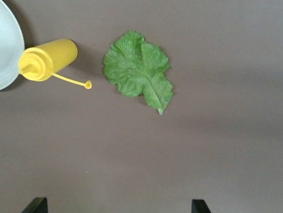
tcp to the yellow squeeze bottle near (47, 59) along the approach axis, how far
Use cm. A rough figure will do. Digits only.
19
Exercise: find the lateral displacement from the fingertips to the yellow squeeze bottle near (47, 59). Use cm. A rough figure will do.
11 left
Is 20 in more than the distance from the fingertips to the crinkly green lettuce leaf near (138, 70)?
yes
